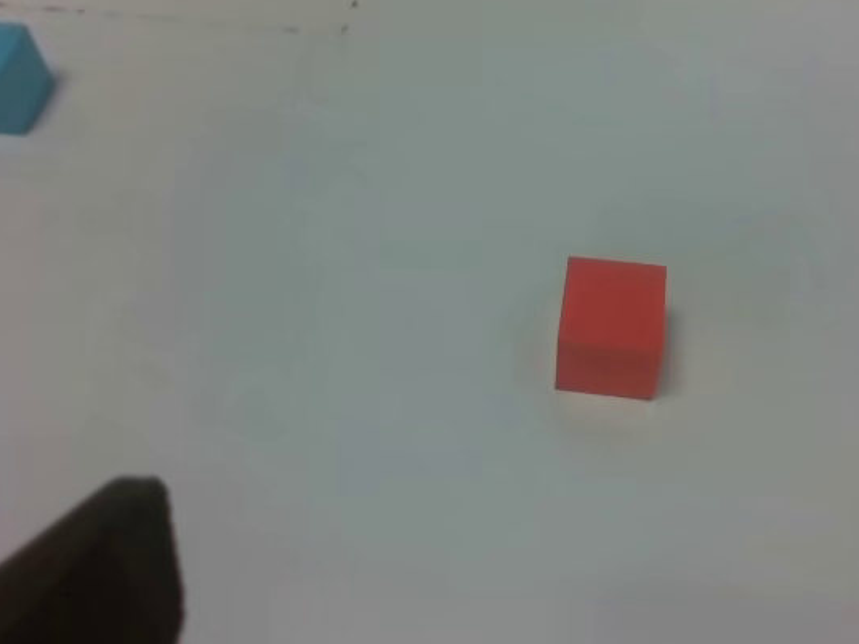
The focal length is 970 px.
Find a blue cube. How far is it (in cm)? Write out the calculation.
Location: (5, 74)
Edge pixels: (12, 23), (12, 135)
Span in pixels = 135 − 23 = 112 px
Physical span ≈ 5.6 cm
Depth = focal length × physical span / span in pixels = 970 × 5.6 / 112 = 48.5 cm
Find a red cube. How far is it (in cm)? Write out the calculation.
Location: (611, 326)
Edge pixels: (606, 395), (619, 261)
Span in pixels = √((619 − 606)² + (395 − 261)²) = 135 px
Physical span ≈ 5.4 cm
Depth = focal length × physical span / span in pixels = 970 × 5.4 / 135 = 38.8 cm
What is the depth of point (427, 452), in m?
0.38
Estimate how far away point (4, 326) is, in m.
0.42
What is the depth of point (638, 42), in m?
0.54
